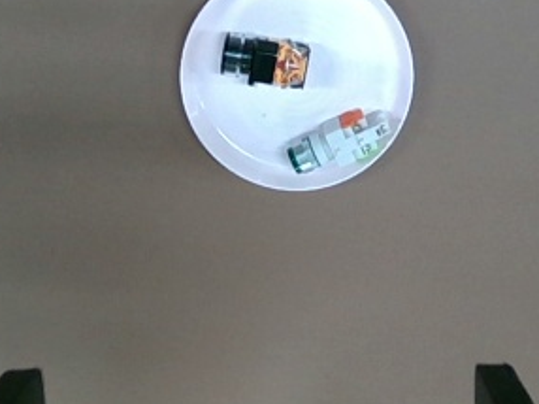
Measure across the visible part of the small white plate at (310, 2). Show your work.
Real span ~ 18.5 cm
Edge pixels: (179, 76), (411, 76)
Span in the image = 411 - 179 = 232 px
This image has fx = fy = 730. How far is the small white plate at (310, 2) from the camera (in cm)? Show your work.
Distance = focal length * real span / span in the image = 730 * 18.5 / 232 = 58.2 cm
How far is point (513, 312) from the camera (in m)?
0.649
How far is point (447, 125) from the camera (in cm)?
60.6
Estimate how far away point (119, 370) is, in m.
0.658
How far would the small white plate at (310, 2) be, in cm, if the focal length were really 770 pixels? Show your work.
Distance = focal length * real span / span in the image = 770 * 18.5 / 232 = 61.4 cm
